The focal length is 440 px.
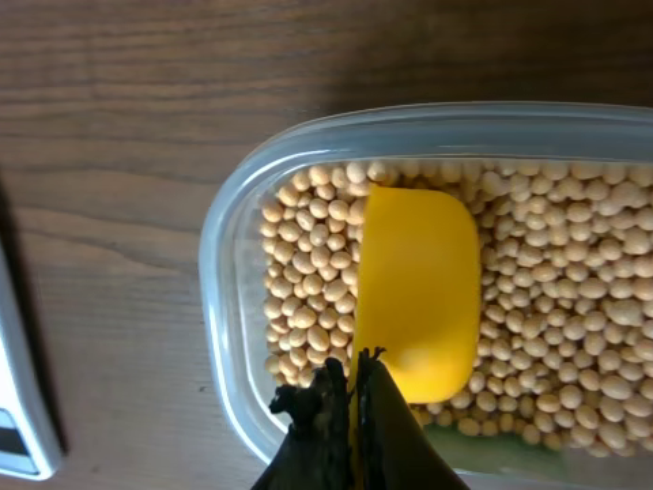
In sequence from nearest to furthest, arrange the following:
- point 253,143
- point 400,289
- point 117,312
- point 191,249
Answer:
point 400,289, point 253,143, point 191,249, point 117,312

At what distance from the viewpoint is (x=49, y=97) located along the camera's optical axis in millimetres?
202

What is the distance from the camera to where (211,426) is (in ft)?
0.802

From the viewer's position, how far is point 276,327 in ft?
0.503

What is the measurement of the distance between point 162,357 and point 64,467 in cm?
12.4

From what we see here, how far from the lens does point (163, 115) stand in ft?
0.631

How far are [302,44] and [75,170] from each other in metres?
0.125

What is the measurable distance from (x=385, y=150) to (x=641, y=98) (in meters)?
0.107

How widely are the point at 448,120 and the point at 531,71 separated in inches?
2.98

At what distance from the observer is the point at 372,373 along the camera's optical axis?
8.5 centimetres

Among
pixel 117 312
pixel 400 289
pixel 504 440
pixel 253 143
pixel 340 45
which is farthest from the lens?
pixel 117 312

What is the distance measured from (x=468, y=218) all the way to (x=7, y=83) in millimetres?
214

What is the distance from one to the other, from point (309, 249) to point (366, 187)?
0.097 feet

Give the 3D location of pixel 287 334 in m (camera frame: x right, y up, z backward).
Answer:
(-0.013, -0.031, -0.154)

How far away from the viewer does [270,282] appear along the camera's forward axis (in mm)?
149

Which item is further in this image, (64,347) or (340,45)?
(64,347)

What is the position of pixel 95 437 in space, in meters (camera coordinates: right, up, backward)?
(-0.139, -0.116, -0.268)

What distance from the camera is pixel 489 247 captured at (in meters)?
0.134

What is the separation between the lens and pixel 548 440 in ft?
0.461

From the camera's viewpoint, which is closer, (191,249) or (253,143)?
(253,143)

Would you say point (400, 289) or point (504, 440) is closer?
point (400, 289)

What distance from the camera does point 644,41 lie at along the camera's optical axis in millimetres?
145

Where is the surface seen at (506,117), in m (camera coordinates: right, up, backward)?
(0.042, 0.029, -0.100)
